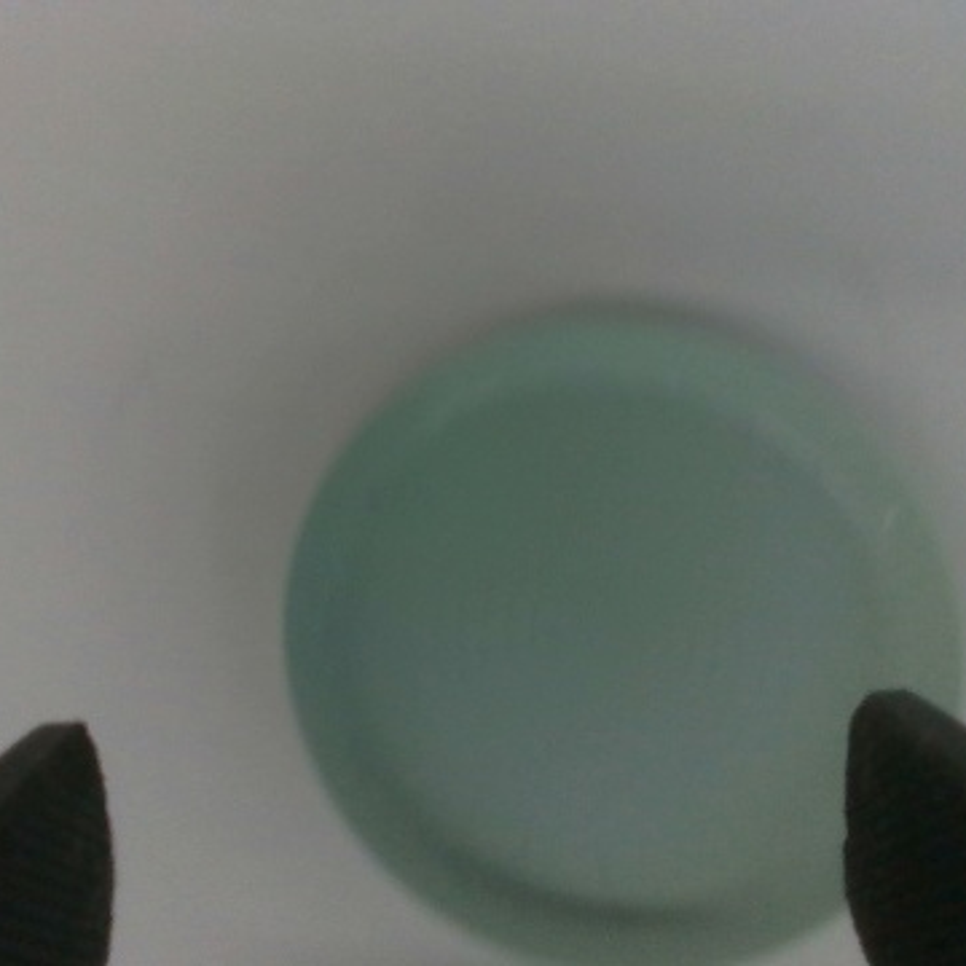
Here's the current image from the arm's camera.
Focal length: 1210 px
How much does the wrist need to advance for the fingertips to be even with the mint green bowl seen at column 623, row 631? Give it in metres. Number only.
0.214

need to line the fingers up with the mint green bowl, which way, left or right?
right

